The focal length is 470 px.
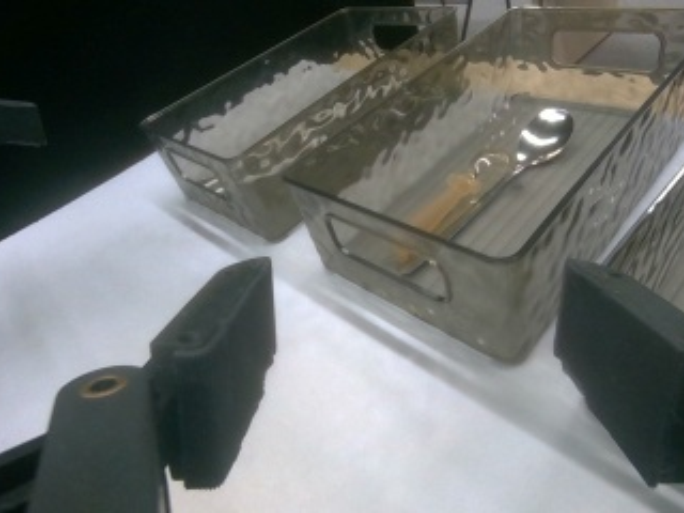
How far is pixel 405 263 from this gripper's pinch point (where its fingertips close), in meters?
0.183

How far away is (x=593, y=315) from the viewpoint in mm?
81

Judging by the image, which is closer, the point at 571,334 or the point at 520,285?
the point at 571,334

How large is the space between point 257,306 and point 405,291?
0.173 m

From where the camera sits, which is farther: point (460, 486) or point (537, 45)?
point (537, 45)

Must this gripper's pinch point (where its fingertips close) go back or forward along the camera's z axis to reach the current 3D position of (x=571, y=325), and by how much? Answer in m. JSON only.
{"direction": "back", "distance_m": 0.024}

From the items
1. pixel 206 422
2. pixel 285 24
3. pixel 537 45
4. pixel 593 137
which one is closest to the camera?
pixel 206 422

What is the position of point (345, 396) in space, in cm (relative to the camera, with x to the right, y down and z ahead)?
(0.2, 7.3, 24.4)

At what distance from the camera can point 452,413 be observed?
21.9cm

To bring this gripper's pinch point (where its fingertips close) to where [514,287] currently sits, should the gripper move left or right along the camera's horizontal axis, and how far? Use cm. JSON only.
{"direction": "right", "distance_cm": 5.5}

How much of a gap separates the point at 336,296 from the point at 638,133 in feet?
0.631

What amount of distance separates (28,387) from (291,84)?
353mm

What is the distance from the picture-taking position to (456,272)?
0.663ft

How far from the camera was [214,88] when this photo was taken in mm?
434

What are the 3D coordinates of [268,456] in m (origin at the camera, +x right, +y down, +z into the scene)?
(-0.036, 0.099, 0.232)

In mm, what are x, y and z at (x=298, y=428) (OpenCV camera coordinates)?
(-22, 88, 239)

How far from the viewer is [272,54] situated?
461 millimetres

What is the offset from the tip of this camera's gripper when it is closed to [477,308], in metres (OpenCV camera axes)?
(0.046, 0.018, 0.100)

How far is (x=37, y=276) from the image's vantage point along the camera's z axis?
0.417 m

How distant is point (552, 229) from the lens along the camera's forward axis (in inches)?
7.55

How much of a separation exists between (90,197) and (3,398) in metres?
0.241

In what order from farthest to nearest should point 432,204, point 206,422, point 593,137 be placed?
1. point 593,137
2. point 432,204
3. point 206,422

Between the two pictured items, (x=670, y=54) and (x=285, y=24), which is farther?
(x=285, y=24)

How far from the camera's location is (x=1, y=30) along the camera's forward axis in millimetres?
533

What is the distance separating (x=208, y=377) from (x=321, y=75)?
497 millimetres

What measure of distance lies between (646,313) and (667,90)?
0.770 ft

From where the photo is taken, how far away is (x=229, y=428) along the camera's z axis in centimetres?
7.3
